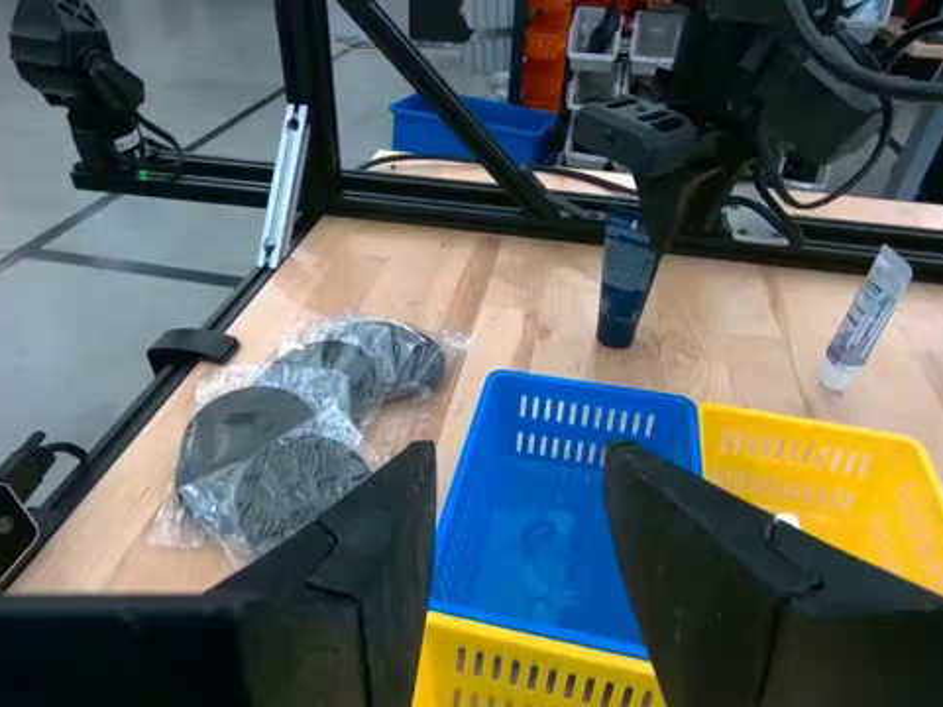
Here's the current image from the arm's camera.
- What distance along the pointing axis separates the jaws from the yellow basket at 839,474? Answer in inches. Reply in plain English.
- The forward distance from the fingertips along the approach axis to the yellow basket at 839,474 is 7.8in.
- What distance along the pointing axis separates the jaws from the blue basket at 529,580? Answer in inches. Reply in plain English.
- The forward distance from the fingertips along the approach axis to the blue basket at 529,580 is 6.4in.
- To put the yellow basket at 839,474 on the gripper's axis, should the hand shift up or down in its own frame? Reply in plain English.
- In the gripper's own frame, pointing straight at the yellow basket at 839,474 requires the gripper to move down.
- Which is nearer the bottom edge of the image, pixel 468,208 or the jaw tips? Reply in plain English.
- The jaw tips are closer to the bottom edge than pixel 468,208.
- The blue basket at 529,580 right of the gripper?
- yes
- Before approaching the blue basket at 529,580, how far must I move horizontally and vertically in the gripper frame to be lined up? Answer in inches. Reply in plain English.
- The sideways and vertical offset from the gripper's axis to the blue basket at 529,580 is 1.0in right and 6.3in down.
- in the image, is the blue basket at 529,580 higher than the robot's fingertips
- No.
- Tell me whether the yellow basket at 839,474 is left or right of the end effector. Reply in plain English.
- The lateral correction needed for the yellow basket at 839,474 is to the right.
